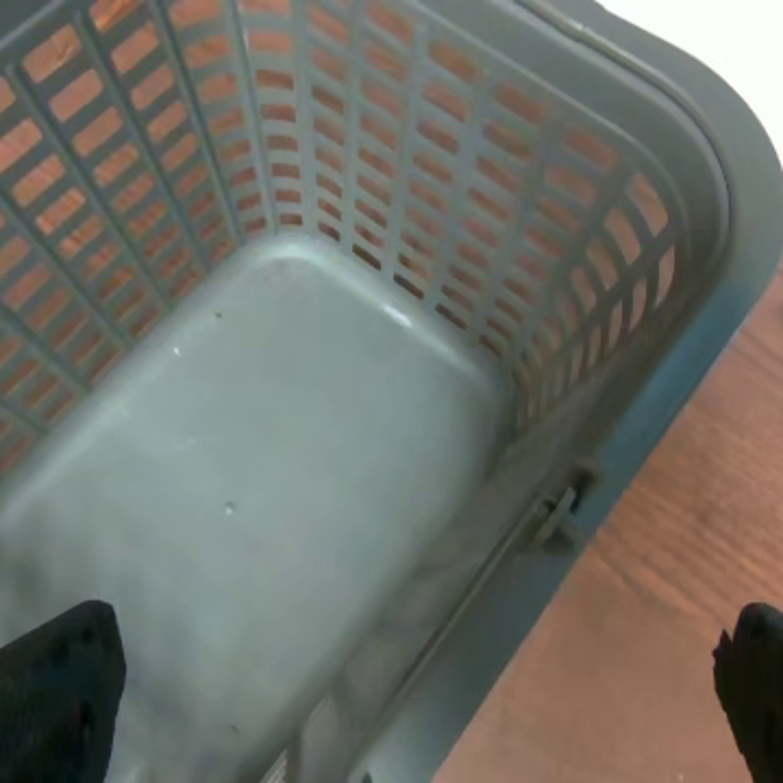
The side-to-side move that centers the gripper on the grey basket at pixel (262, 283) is 4.2 inches to the left.
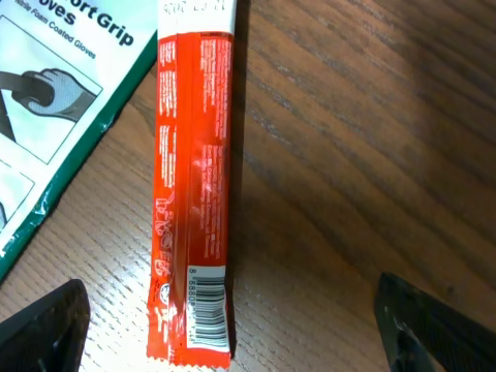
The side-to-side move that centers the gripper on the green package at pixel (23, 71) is 3.1 inches to the left.
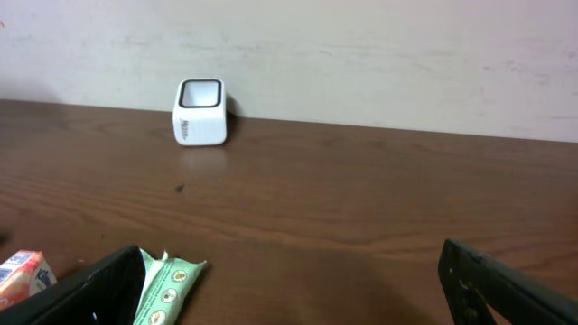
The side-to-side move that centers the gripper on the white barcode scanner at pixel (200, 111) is 5.8 inches to the left.
